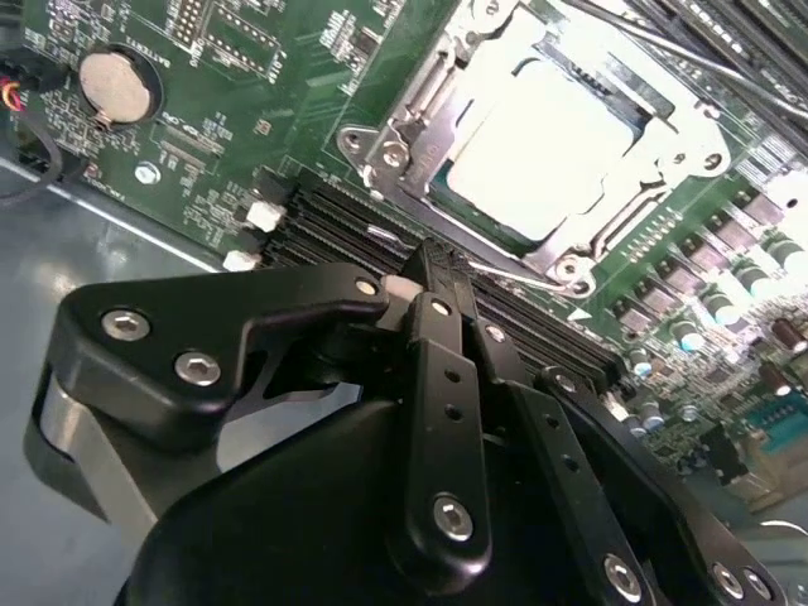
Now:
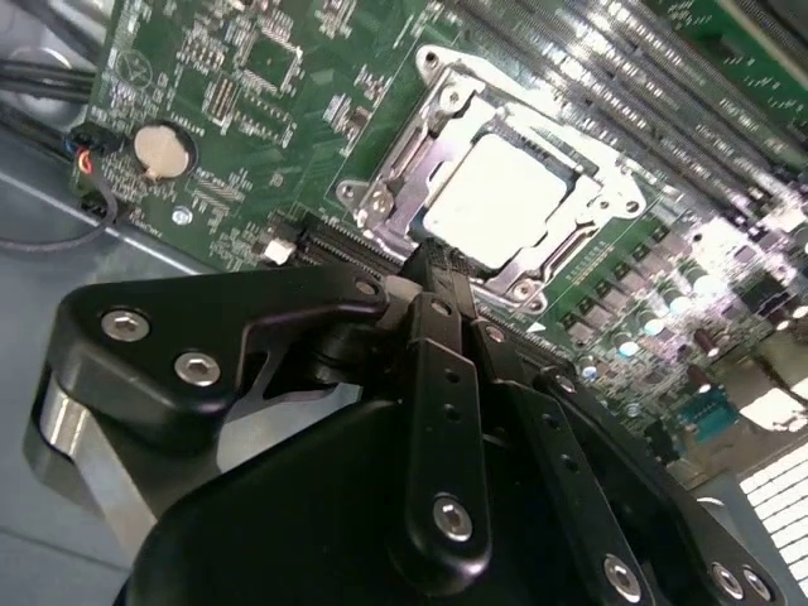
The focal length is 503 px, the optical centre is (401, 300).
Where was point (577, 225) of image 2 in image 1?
[642, 186]
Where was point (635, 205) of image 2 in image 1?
[718, 159]
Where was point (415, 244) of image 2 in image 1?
[436, 209]
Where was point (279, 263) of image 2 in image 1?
[266, 231]
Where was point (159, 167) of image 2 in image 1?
[114, 108]
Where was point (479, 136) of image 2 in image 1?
[521, 66]
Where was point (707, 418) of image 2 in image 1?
[781, 425]
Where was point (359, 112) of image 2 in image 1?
[366, 35]
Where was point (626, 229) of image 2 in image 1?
[703, 191]
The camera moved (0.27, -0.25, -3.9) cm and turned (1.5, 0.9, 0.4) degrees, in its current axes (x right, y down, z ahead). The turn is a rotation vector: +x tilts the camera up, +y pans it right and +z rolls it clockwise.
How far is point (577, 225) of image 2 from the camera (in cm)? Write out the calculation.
In image 1: (642, 186)
Lens distortion: small
Corrected for the turn = (642, 186) rotated by (-1.5, -0.9, -0.4) degrees = (630, 199)
Shift in x = 630 − 577 = 53 px
Pixels from centre = 630 − 401 = 229 px
Depth = (focal length × move right − pixels from centre × move ahead) ÷ shift = (503 × 0.27 − 229 × (-3.9)) ÷ 53 = (135.81 − (-893.1)) ÷ 53 = 1028.91 ÷ 53 = 19.4 cm
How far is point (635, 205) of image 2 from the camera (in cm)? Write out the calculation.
In image 1: (718, 159)
Lens distortion: small
Corrected for the turn = (718, 159) rotated by (-1.5, -0.9, -0.4) degrees = (704, 172)
Shift in x = 704 − 635 = 69 px
Pixels from centre = 704 − 401 = 303 px
Depth = (focal length × move right − pixels from centre × move ahead) ÷ shift = (503 × 0.27 − 303 × (-3.9)) ÷ 69 = (135.81 − (-1181.7)) ÷ 69 = 1317.51 ÷ 69 = 19.1 cm
